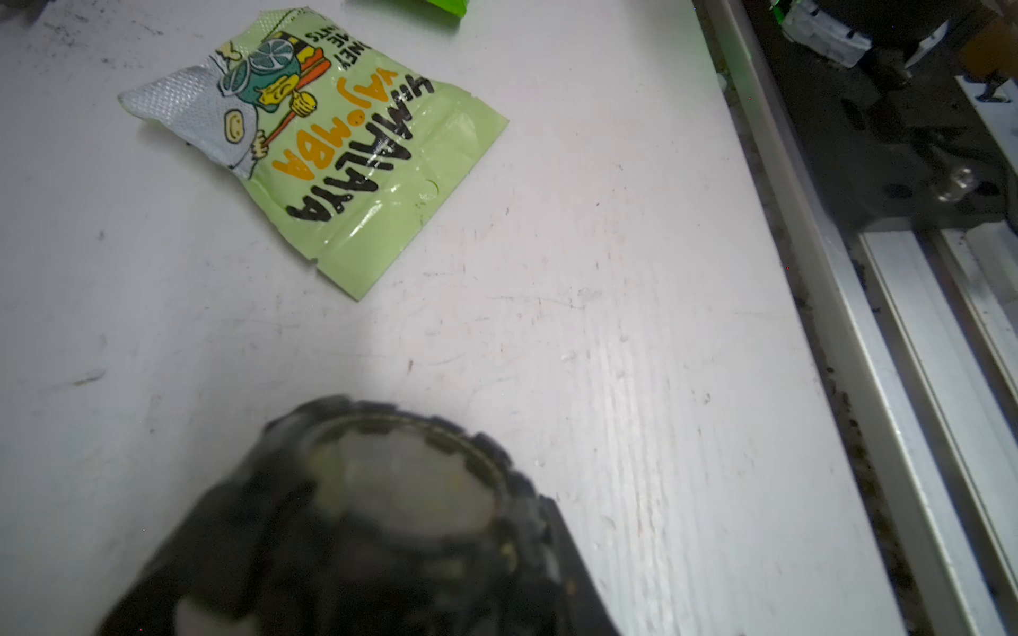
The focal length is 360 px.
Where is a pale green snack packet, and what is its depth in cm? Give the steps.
Position in the image: (348, 142)
Edge pixels: (228, 41), (434, 212)
Apparent span = sqrt((434 - 228)**2 + (212 - 41)**2) = 268 px
True span ~ 10.0 cm
Depth = focal length * true span / apparent span = 360 * 10.0 / 268 = 13.4 cm
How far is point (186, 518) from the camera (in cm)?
9.9
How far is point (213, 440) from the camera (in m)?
0.106
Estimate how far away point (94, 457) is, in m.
0.104
